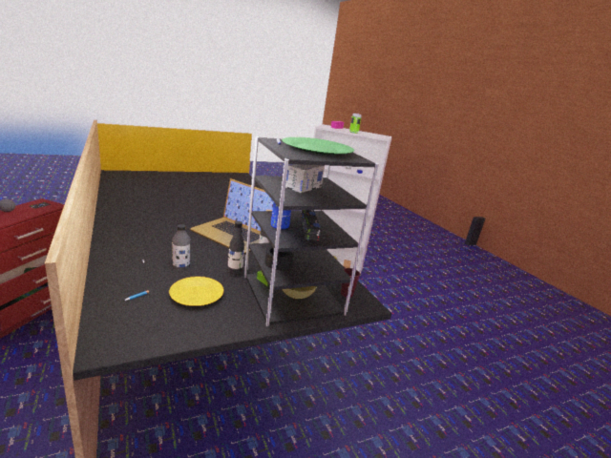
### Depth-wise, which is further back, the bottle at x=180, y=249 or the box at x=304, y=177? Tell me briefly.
My answer is the bottle.

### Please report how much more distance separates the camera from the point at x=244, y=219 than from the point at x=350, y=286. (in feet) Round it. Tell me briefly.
Estimated 2 feet.

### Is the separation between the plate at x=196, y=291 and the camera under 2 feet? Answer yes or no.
no

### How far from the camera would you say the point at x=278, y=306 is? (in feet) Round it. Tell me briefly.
Approximately 4 feet.

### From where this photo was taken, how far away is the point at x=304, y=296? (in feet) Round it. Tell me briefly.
Maybe 4 feet.

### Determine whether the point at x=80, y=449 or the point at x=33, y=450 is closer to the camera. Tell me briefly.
The point at x=80, y=449, by the look of it.

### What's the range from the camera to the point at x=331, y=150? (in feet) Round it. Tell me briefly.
Looks like 4 feet.

